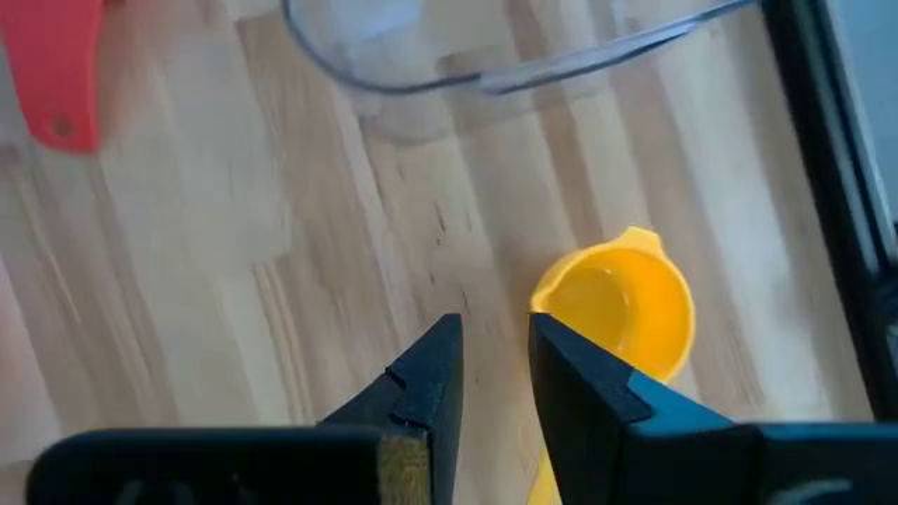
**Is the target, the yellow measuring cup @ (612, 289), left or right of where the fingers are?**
right

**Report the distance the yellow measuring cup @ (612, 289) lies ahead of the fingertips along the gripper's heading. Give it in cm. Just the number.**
12.1

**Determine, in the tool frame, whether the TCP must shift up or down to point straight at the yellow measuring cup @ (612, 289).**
down

